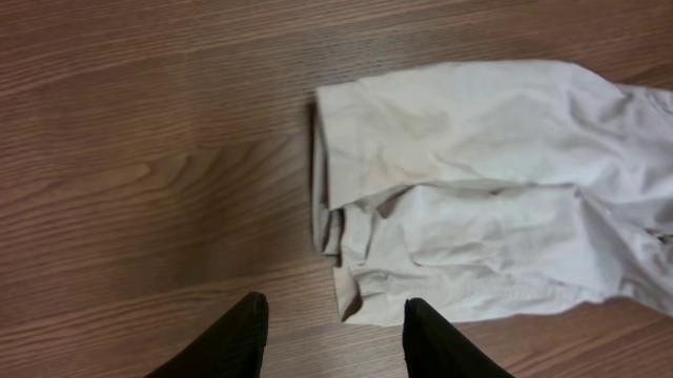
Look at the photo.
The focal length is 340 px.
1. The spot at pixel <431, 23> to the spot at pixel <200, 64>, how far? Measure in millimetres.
219 millimetres
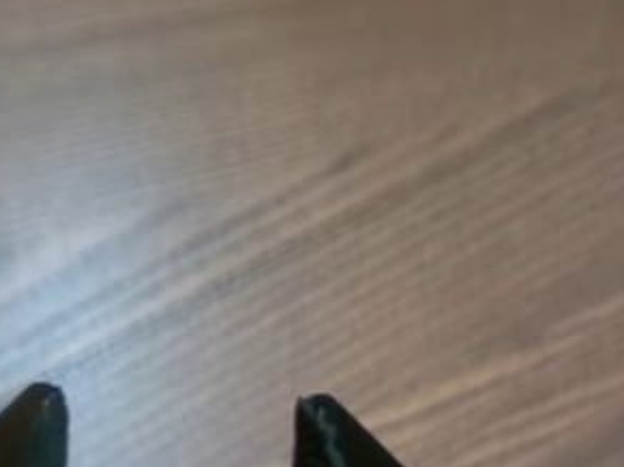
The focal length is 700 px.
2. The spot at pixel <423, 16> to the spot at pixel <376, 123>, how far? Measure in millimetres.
85 millimetres
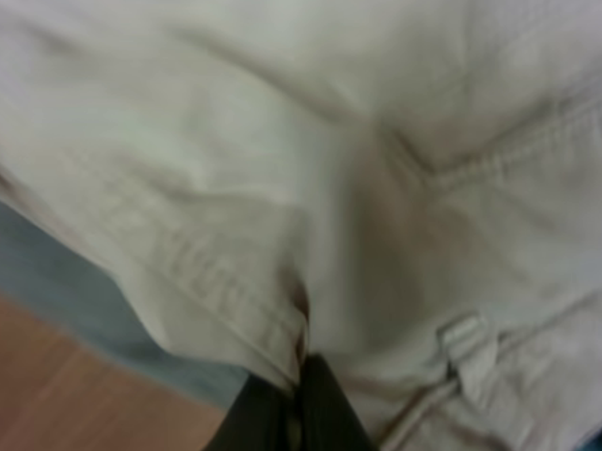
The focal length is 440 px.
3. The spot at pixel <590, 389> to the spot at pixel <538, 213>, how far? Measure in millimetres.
61 millimetres
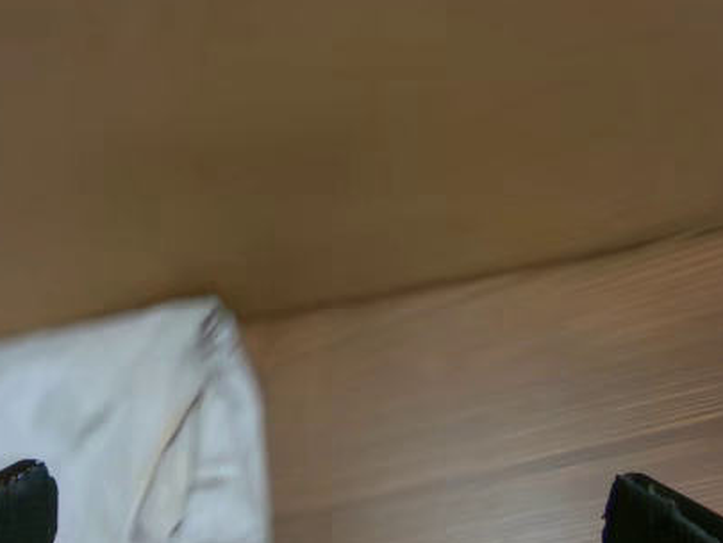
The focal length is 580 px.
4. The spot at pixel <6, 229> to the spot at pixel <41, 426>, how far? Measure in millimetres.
140 millimetres
